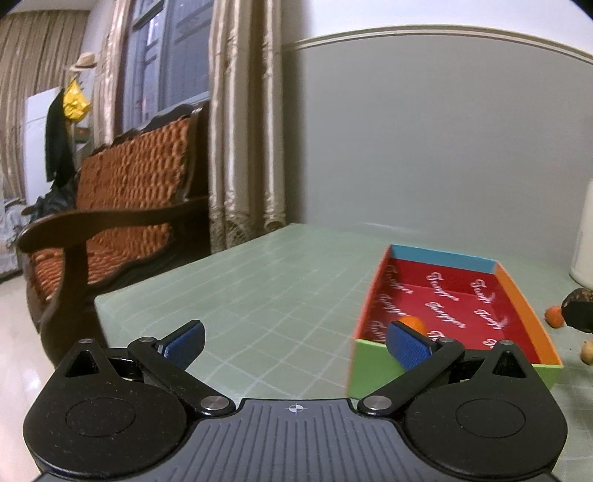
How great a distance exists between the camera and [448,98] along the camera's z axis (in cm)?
49.5

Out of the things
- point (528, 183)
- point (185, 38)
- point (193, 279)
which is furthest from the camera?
point (185, 38)

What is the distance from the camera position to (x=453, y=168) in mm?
541

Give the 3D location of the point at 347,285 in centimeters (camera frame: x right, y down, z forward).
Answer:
(7.3, 4.1, 38.7)

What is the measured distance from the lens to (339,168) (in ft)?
2.31

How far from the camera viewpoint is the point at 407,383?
68mm

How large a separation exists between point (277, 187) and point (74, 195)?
1860mm

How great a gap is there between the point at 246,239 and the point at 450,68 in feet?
2.30

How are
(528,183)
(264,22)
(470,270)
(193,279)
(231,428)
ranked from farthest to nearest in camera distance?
(264,22)
(528,183)
(193,279)
(470,270)
(231,428)

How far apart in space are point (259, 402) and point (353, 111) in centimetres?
72.5

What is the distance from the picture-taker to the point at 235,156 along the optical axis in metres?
0.68

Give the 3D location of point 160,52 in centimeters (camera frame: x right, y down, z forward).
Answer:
(-78.0, -117.4, 112.2)

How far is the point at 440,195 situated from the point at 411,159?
110mm

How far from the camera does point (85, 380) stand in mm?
56

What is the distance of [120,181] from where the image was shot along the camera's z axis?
1.07 m

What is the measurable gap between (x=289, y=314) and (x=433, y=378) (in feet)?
0.82

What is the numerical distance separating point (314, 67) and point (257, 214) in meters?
0.46

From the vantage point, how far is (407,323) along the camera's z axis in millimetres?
224

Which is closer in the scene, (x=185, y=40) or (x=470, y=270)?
(x=470, y=270)

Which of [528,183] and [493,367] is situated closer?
[493,367]

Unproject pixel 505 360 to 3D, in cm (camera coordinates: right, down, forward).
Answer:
(7.6, 3.7, 7.3)

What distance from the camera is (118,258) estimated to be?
3.092 feet

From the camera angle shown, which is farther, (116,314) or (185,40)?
(185,40)
